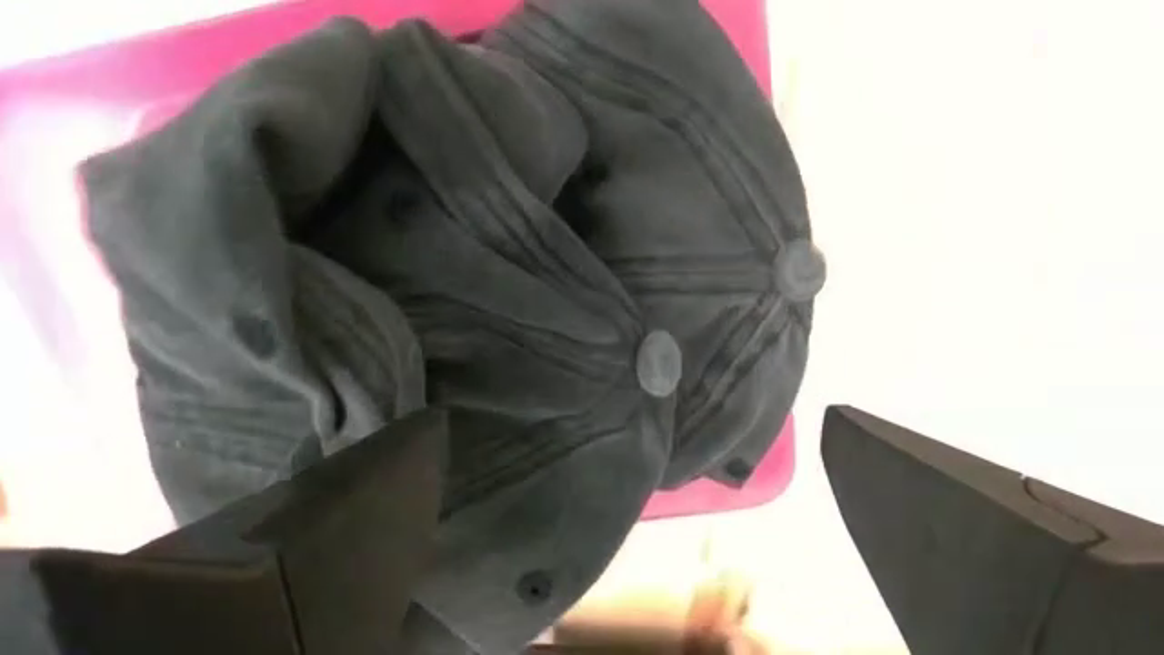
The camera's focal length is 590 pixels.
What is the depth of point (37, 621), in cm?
3.5
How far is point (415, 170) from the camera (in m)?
0.132
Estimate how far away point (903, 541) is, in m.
0.084
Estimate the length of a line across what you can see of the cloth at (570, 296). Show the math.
Real span ≈ 17.3 cm
Edges: (143, 410), (809, 233)
Apparent span = √((809 - 143)² + (410 - 233)²) = 689 px
